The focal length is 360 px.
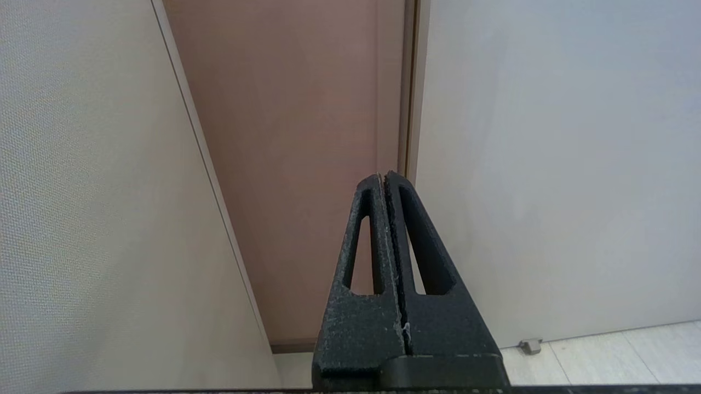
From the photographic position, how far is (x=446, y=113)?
501mm

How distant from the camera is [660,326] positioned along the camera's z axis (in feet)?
2.80

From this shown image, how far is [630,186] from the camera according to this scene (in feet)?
1.97

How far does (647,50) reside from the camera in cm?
46.6

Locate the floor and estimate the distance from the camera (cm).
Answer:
[603,355], 81.9 cm

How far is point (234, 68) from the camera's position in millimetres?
518

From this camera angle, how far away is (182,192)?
0.42m

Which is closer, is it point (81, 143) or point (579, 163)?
point (81, 143)

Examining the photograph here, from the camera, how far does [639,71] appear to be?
1.582ft

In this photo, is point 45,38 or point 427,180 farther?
point 427,180

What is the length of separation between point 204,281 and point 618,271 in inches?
31.20

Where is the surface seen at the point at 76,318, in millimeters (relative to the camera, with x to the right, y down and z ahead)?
(-189, 81, 242)

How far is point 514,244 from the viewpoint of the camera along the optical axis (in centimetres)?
66.3

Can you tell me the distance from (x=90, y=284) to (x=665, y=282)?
1011mm

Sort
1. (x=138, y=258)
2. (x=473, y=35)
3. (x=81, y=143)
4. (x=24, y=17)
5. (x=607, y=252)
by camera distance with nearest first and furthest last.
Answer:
(x=24, y=17) < (x=81, y=143) < (x=138, y=258) < (x=473, y=35) < (x=607, y=252)

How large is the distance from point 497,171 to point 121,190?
503mm

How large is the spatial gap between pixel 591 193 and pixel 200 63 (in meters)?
0.66

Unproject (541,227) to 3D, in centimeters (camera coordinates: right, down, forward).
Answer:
(34.6, 4.8, 64.2)
